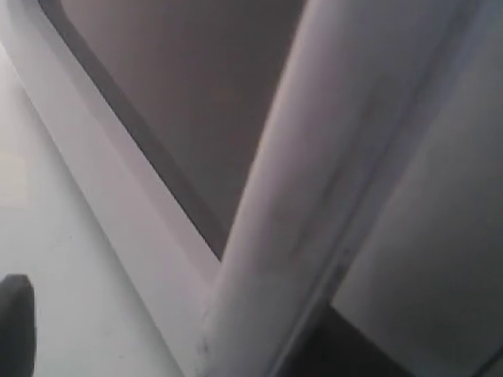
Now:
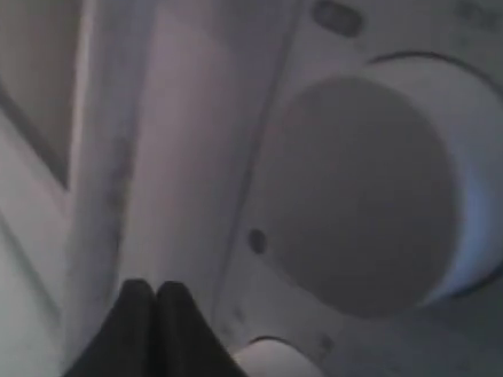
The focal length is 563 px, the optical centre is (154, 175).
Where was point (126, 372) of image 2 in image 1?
on the gripper
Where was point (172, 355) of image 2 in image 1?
on the gripper
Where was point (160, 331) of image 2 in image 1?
on the gripper
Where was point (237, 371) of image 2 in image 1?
on the gripper
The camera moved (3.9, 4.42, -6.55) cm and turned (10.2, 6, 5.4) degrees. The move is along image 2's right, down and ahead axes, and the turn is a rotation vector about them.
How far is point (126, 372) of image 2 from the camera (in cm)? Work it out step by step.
In image 1: it moves with the camera, so can't triangulate
Estimated depth ≈ 8.1 cm
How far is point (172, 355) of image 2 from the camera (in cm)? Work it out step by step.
In image 1: it moves with the camera, so can't triangulate
Estimated depth ≈ 8.7 cm
